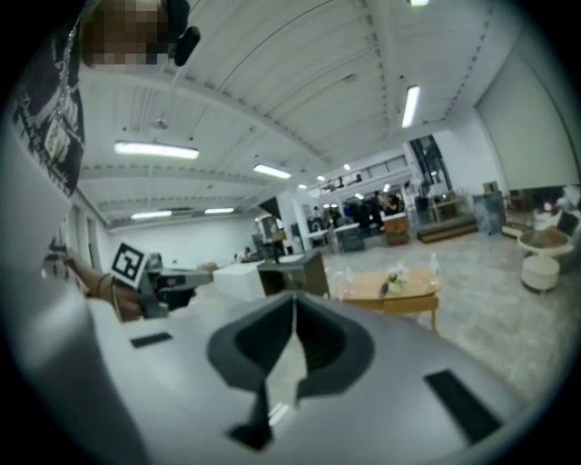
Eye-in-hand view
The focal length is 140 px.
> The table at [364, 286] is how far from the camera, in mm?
1105
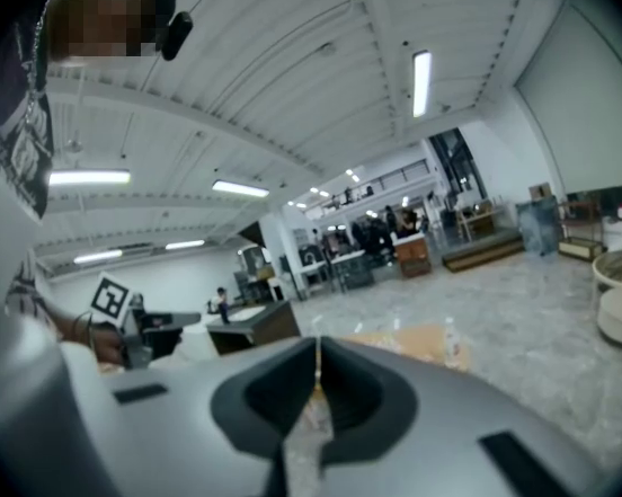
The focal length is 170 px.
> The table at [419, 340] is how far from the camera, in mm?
742
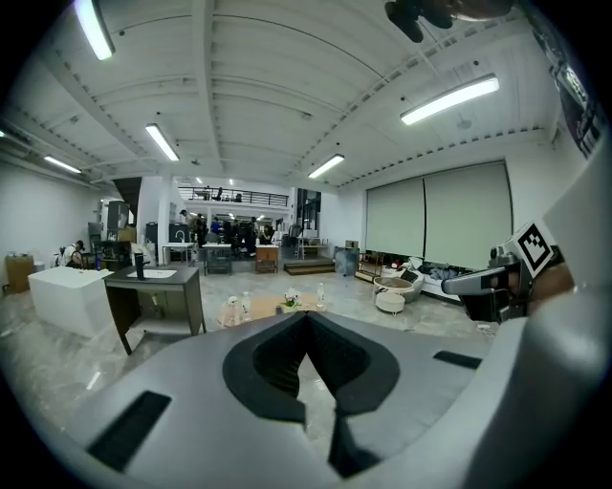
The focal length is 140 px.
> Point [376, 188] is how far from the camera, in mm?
3826
